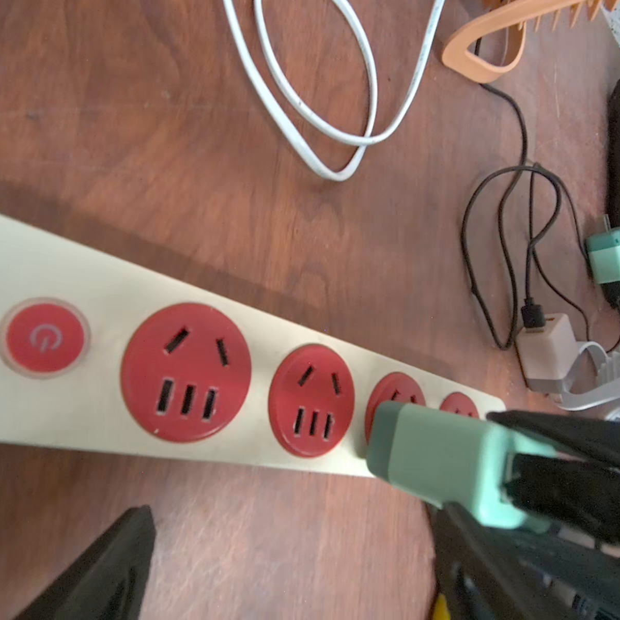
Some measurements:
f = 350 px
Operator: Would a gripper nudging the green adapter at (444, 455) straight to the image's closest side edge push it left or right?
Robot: right
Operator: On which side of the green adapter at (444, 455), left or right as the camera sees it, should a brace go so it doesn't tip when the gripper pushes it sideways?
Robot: right
